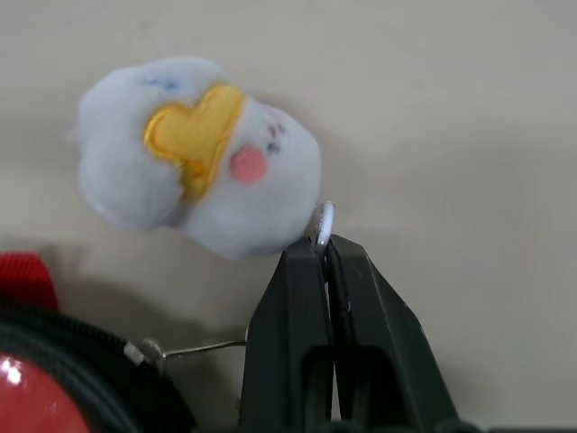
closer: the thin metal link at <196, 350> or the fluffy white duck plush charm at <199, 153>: the fluffy white duck plush charm
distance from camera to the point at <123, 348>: 3.9 inches
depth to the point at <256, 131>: 3.4 inches
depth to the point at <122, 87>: 3.5 inches
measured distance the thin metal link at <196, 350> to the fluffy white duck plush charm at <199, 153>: 2.3 inches
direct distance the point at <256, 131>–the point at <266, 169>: 0.4 inches
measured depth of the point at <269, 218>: 3.6 inches
